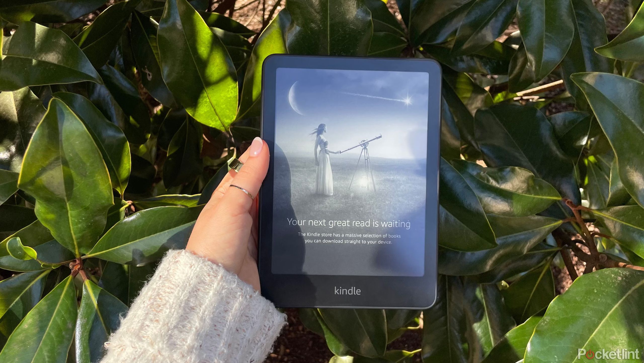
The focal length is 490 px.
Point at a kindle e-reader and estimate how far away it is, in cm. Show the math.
Position in the image: (349, 181)
Opposite edges: (347, 307), (351, 59)
Apparent size = √((351 − 347)² + (307 − 59)²) = 248 px
True size ≈ 19.2 cm
Depth = focal length × true size ÷ apparent size = 490 × 19.2 ÷ 248 = 37.9 cm
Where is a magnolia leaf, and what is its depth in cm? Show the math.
Position in the image: (146, 236)
Opposite edges: (85, 256), (200, 210)
Apparent size = √((200 − 85)² + (256 − 210)²) = 124 px
True size ≈ 8.6 cm
Depth = focal length × true size ÷ apparent size = 490 × 8.6 ÷ 124 = 34.0 cm
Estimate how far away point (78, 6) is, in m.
0.392
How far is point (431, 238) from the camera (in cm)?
38.6
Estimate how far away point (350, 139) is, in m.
0.380
